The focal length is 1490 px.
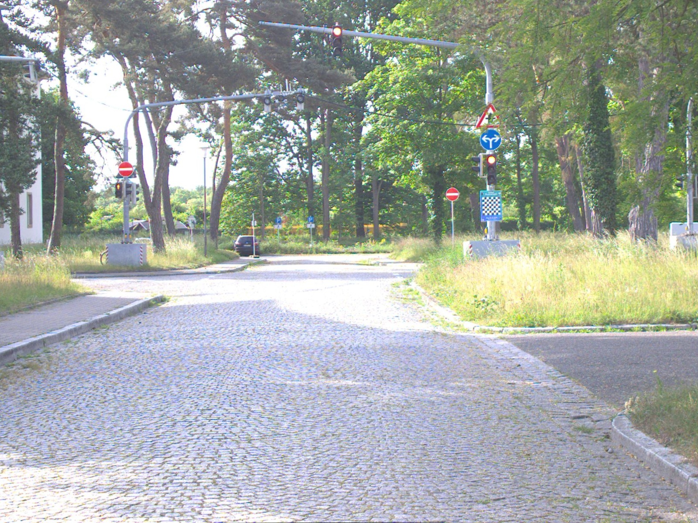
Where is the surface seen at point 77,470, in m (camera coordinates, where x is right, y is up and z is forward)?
(-1.74, -1.33, 9.56)

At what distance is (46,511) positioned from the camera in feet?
27.1

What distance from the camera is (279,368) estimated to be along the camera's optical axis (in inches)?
643

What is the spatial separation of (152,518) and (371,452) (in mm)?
2591

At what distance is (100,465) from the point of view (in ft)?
32.2

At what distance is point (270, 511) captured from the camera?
8178 millimetres

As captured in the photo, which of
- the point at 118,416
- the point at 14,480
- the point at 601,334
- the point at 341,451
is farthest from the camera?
the point at 601,334

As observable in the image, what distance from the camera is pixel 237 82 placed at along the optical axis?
6358 centimetres

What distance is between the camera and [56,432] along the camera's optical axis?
1160cm

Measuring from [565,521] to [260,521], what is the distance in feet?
5.31

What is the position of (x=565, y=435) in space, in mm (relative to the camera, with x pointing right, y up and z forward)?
(1671, -1331, 11540)

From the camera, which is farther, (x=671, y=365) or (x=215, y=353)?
(x=215, y=353)

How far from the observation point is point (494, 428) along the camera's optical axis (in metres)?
11.6

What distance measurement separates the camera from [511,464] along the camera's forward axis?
994 cm

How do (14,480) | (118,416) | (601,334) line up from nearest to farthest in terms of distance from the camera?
1. (14,480)
2. (118,416)
3. (601,334)

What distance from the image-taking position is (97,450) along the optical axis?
1044cm

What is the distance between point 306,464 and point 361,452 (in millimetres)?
652

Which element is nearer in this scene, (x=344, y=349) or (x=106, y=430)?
(x=106, y=430)

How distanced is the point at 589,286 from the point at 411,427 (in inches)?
472

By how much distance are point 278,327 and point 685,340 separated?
22.1 feet

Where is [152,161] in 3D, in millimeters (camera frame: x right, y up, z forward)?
(-8584, 4361, 65343)

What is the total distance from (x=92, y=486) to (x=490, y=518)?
8.41 feet

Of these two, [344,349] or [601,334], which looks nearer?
[344,349]
